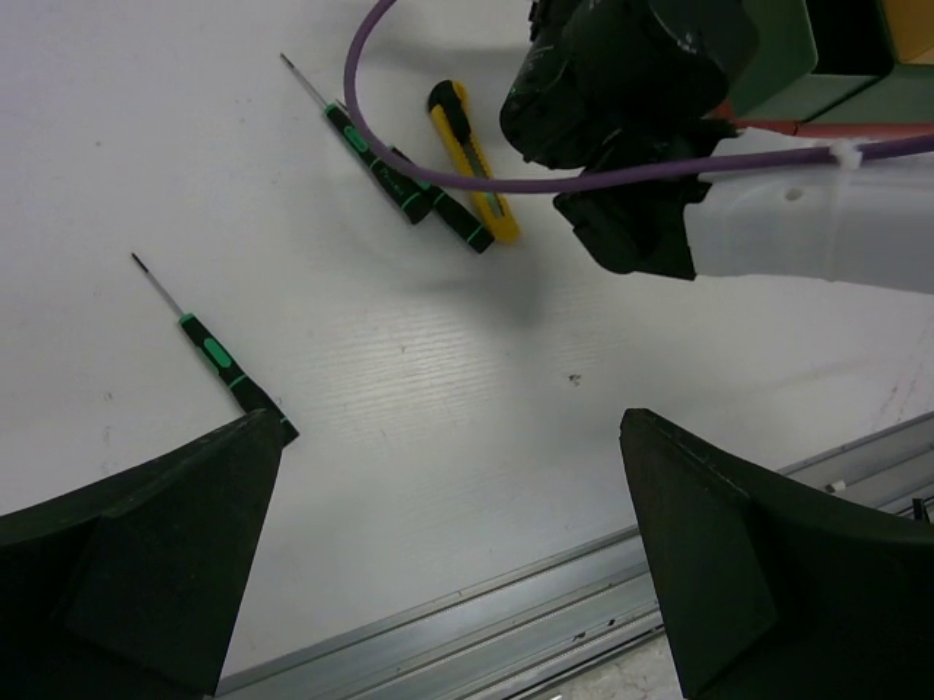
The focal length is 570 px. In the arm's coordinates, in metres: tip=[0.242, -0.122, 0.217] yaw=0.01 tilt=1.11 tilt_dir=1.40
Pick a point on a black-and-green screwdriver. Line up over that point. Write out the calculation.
Black-and-green screwdriver: pixel (248, 393)
Where the gripper would land: (345, 451)
Gap right in the picture: about -0.058 m
Gap up in the picture: about 0.033 m
Picture right, in the arm's axes = (cos(yaw), sin(yaw)) = (cos(0.01), sin(0.01)) = (1.000, 0.010)
Picture up, in the arm's axes = (-sin(yaw), cos(yaw)) = (-0.010, 1.000)
Move = gap right * picture right + gap up * picture up = -0.058 * (1.000, 0.010) + 0.033 * (-0.010, 1.000) = (-0.058, 0.032) m
Target = tip + move = (0.242, -0.122) + (-0.058, 0.032) = (0.184, -0.090) m
Distance to move = sqrt((-0.058)^2 + 0.032^2) = 0.066 m
Lined up to begin with (within 0.02 m)? 0.066 >= 0.02, so no
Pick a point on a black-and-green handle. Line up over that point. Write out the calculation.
Black-and-green handle: pixel (406, 196)
Where the gripper would land: (345, 451)
Gap right in the picture: about 0.033 m
Gap up in the picture: about 0.169 m
Picture right, in the arm's axes = (cos(yaw), sin(yaw)) = (cos(0.01), sin(0.01)) = (1.000, 0.010)
Picture up, in the arm's axes = (-sin(yaw), cos(yaw)) = (-0.010, 1.000)
Move = gap right * picture right + gap up * picture up = 0.033 * (1.000, 0.010) + 0.169 * (-0.010, 1.000) = (0.031, 0.169) m
Target = tip + move = (0.242, -0.122) + (0.031, 0.169) = (0.273, 0.047) m
Distance to move = sqrt(0.031^2 + 0.169^2) = 0.172 m
Lined up to begin with (within 0.02 m)? 0.172 >= 0.02, so no
